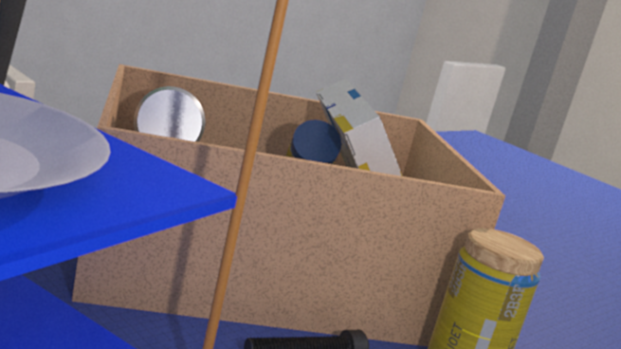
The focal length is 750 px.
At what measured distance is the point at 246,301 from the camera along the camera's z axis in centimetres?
71.2

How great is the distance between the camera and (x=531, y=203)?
1.334 m

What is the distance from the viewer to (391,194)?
698 millimetres

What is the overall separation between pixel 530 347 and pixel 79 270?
1.563 feet

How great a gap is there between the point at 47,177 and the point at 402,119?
56.2 cm

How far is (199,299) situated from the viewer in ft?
2.305

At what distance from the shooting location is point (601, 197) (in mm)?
1481

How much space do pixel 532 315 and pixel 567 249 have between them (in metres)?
0.284

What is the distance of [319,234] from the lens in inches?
27.55

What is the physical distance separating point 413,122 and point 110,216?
0.565m

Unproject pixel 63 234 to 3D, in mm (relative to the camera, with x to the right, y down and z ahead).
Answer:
(-139, 34, 415)

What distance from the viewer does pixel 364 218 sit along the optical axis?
0.702 meters

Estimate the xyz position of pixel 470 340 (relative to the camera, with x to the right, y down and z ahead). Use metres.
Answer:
(0.140, 0.146, 0.667)

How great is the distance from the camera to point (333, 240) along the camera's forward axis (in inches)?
27.72

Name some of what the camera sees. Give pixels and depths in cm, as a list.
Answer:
- jar (483, 313): 65.8 cm
- box (357, 129): 72.9 cm
- bolt (310, 347): 66.7 cm
